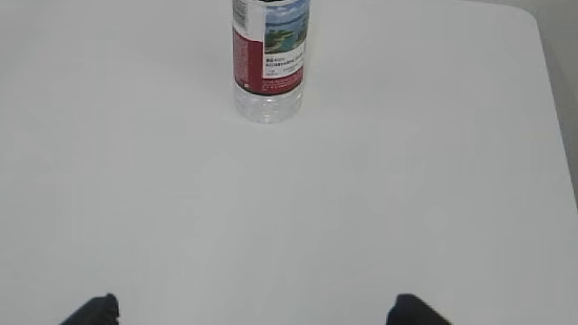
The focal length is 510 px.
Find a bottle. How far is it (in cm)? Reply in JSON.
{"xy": [270, 1], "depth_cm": 37.0}
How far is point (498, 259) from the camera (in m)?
0.38
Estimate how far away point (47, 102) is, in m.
0.48
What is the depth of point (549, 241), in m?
0.39
